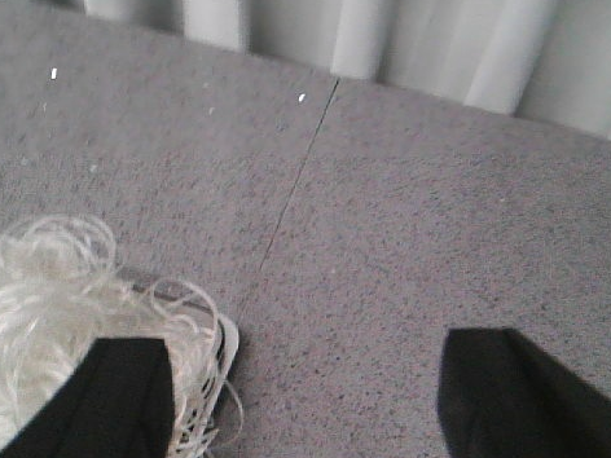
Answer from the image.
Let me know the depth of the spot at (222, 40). around 62.5 centimetres
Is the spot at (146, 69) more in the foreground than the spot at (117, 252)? nope
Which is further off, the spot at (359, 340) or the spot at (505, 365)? the spot at (359, 340)
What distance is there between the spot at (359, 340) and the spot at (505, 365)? around 33.9 centimetres
